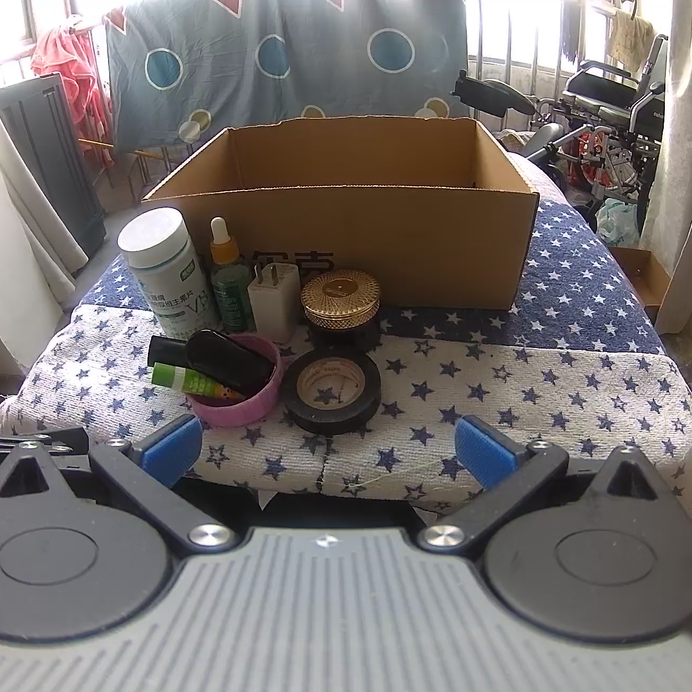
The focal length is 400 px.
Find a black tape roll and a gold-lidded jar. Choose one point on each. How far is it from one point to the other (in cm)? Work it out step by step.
Black tape roll: pixel (331, 390), depth ≈ 27.7 cm
Gold-lidded jar: pixel (342, 303), depth ≈ 27.8 cm
Offset in the image plane ≈ 6.2 cm
Depth offset = 27.8 − 27.7 = 0.1 cm
Total distance = √(offset in the image plane² + depth offset²) = √(6.2² + 0.1²) = 6.2 cm
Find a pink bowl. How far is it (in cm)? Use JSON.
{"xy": [241, 408], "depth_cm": 24.9}
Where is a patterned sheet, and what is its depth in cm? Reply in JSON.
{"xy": [279, 58], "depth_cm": 154.5}
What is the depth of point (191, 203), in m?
0.291
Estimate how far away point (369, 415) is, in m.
0.250
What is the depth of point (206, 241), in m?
0.312
